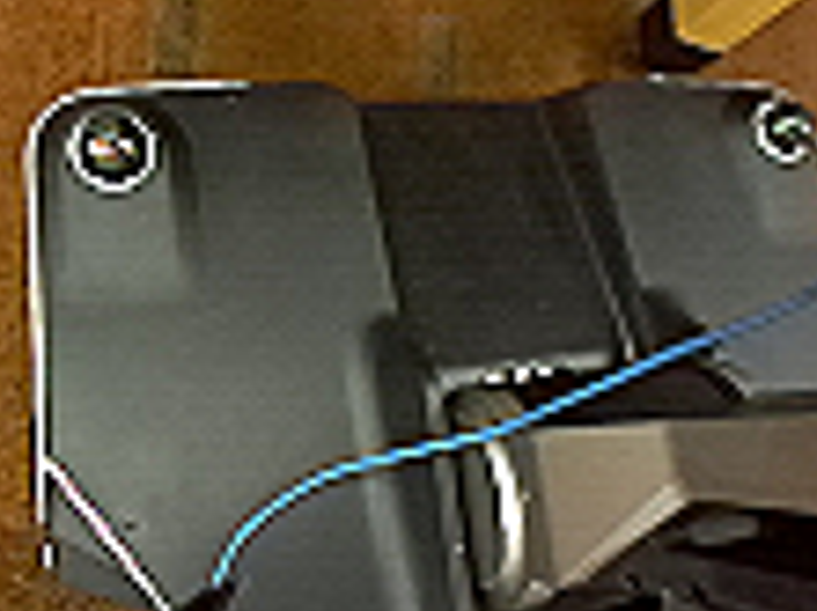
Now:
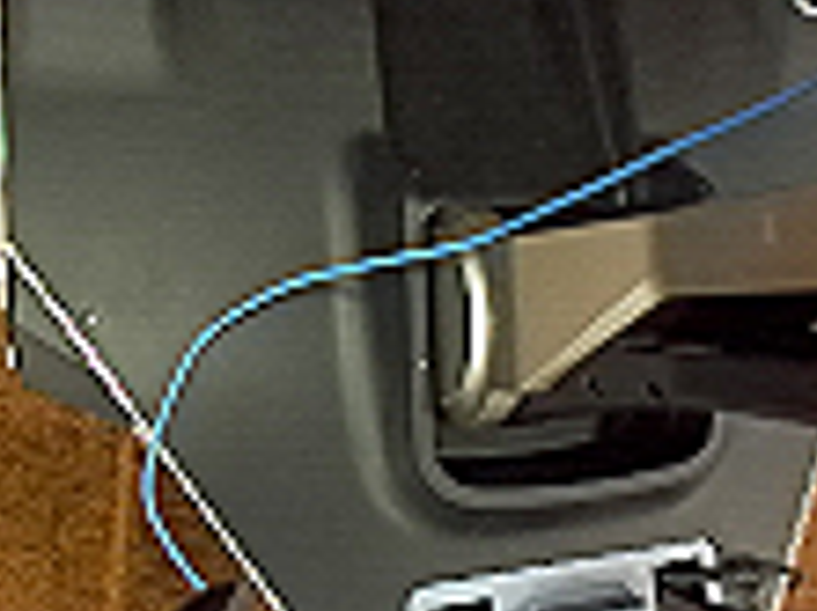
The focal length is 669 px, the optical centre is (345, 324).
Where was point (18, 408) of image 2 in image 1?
hidden
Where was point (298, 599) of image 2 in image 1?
out of view
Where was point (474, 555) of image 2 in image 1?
out of view
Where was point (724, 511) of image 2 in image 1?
out of view
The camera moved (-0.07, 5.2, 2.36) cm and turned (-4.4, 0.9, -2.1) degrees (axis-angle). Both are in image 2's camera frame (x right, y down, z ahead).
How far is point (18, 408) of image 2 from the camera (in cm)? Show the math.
Same point in image 1: hidden, so can't triangulate
Estimated depth ≈ 64.6 cm
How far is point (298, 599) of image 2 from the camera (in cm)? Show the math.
Same point in image 1: out of view, so can't triangulate
Estimated depth ≈ 38.0 cm
